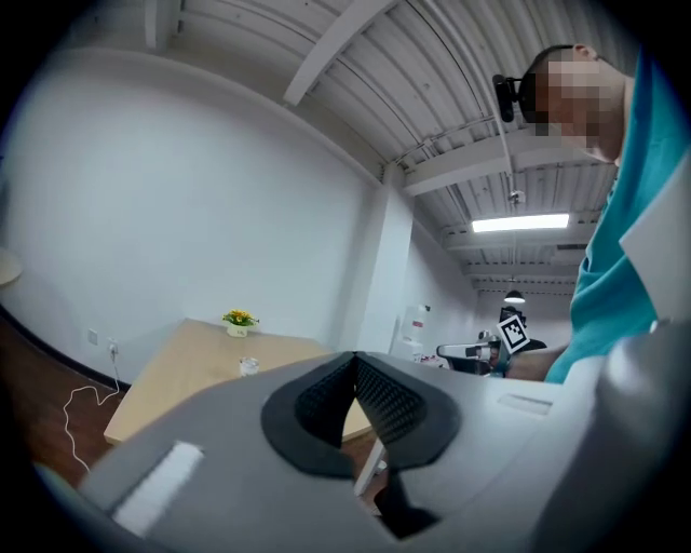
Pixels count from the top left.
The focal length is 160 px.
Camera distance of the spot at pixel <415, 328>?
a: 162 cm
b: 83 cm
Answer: a
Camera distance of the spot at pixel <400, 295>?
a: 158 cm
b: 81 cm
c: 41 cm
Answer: a
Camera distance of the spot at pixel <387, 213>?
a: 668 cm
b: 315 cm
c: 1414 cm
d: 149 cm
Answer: d
